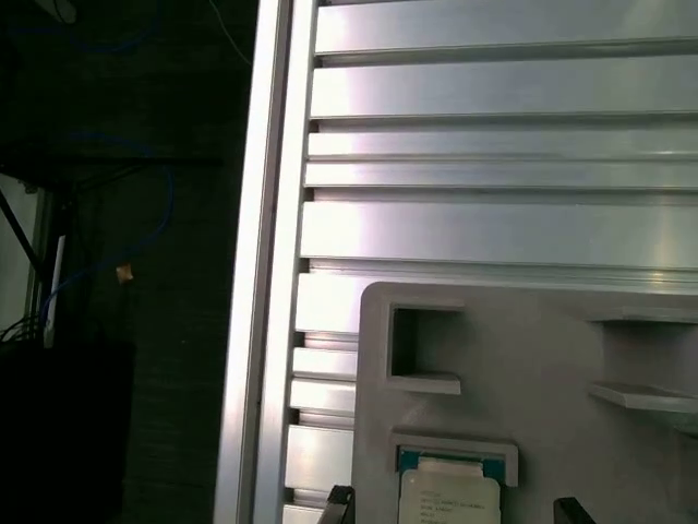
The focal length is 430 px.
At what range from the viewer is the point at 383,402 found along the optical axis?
0.208 metres

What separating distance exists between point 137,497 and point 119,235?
0.661 meters

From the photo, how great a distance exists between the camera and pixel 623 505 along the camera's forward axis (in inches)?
7.72

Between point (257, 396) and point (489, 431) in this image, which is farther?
point (257, 396)

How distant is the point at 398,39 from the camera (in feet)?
0.757

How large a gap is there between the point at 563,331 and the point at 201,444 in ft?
3.436

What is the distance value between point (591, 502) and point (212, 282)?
1.000 metres

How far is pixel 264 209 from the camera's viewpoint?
9.06 inches

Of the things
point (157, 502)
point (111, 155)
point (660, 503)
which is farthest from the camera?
point (111, 155)

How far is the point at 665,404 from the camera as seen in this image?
18.3 cm

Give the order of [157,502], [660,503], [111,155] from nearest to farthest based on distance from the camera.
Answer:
[660,503] → [157,502] → [111,155]

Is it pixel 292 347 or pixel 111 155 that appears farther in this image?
pixel 111 155

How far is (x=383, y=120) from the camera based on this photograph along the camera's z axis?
22.9 cm

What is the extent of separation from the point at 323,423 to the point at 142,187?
108.9 centimetres

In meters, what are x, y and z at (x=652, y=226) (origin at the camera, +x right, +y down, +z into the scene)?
(0.150, -0.020, 0.211)

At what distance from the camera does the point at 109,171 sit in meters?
1.133

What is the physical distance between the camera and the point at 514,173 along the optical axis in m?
0.219

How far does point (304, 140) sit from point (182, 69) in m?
1.091

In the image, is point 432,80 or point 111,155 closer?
point 432,80

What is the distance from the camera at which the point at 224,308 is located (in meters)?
1.073

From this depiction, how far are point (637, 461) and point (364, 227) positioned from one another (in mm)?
169

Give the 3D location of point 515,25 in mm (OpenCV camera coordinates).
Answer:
(87, -127, 225)

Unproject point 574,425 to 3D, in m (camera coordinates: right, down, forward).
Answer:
(0.106, 0.074, 0.201)
